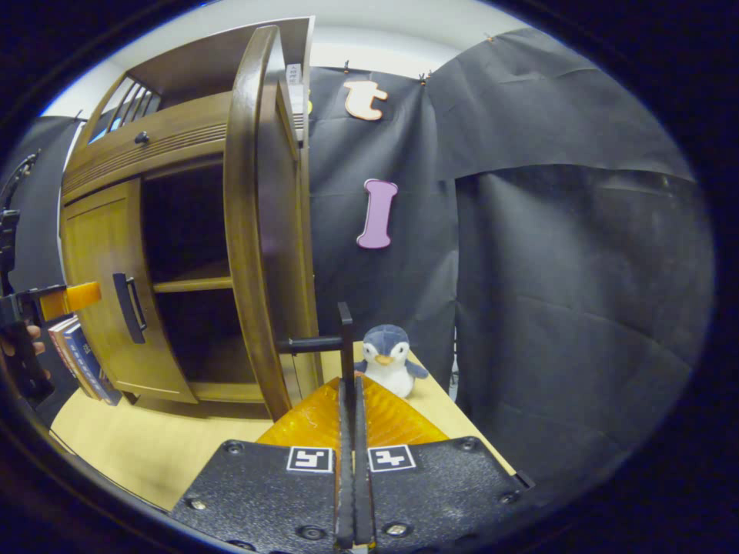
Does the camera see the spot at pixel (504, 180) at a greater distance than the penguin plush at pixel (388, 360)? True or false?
True.

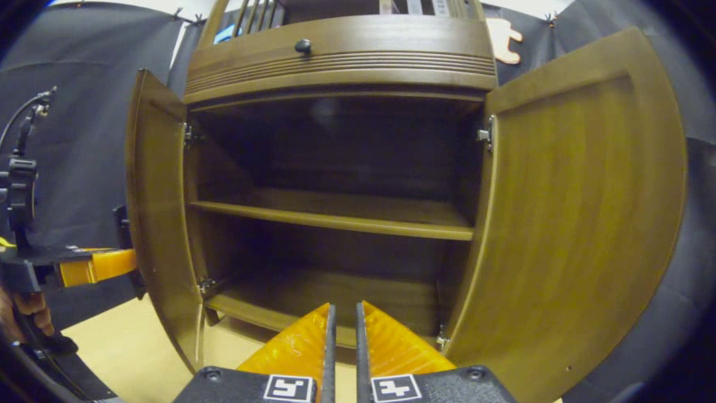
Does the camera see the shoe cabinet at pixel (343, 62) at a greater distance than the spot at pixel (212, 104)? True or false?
False.

